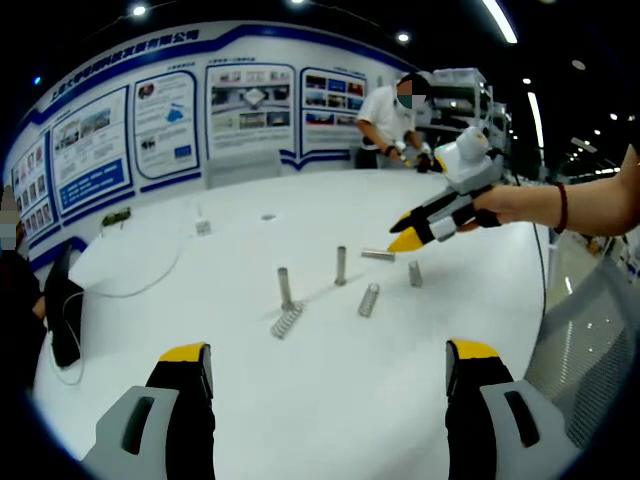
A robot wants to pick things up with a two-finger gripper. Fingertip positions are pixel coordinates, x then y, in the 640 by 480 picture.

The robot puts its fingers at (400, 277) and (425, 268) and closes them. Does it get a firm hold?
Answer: No

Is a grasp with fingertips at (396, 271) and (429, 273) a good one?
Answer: Yes

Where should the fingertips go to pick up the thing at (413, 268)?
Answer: [[398, 271], [429, 277]]

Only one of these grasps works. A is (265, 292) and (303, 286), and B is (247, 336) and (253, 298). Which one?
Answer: A

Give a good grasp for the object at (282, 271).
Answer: [[271, 293], [298, 290]]

